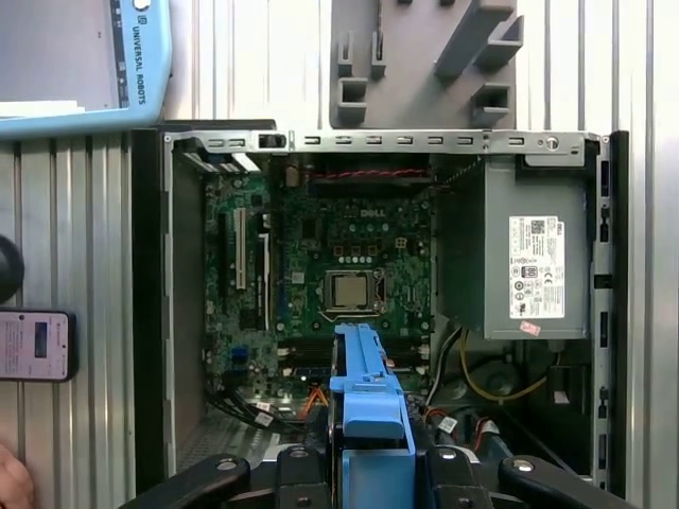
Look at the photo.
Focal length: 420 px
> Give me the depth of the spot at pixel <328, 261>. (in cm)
45.4
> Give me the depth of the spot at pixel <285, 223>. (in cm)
45.3
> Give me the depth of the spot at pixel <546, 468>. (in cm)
10.3
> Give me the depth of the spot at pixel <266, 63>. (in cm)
46.5
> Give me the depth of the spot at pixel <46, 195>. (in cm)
46.4
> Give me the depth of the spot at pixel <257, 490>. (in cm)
10.2
